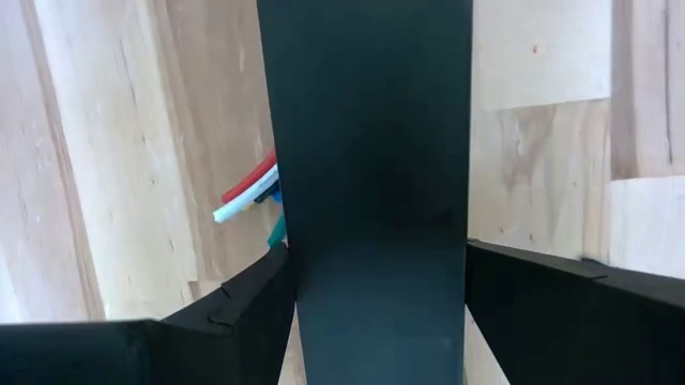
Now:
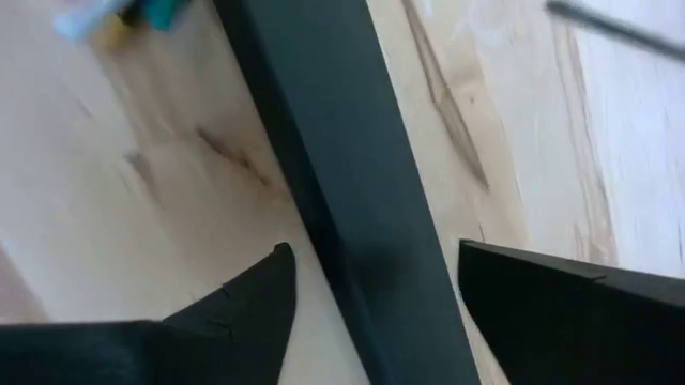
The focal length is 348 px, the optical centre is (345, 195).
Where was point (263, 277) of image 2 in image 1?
on the gripper
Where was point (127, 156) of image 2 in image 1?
[188, 281]
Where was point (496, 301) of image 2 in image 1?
on the gripper
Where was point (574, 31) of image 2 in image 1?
hidden
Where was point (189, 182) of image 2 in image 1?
hidden
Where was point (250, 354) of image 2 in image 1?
on the gripper
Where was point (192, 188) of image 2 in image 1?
hidden
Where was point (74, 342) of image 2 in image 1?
on the gripper
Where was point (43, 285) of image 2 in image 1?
hidden
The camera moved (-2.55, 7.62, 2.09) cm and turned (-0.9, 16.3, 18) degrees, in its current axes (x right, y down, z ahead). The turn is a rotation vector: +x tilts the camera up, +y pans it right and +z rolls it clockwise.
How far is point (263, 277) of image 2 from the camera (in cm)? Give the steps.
Same point in image 1: it moves with the camera, so can't triangulate
Estimated depth: about 7.7 cm
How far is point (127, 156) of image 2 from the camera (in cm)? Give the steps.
Same point in image 1: (188, 281)
Lens distortion: small
Corrected for the turn = (188, 281) rotated by (0.9, -16.3, -18) degrees = (94, 360)
Parallax in y = 360 - 156 = 204 px
Pixels from centre = 360 - 195 = 165 px
Depth = (focal length * move down - pixels from centre * move ahead) / parallax = (348 * 7.62 - 165 * 2.09) / 204 = (2651.76 - 344.85) / 204 = 2306.91 / 204 = 11.3 cm
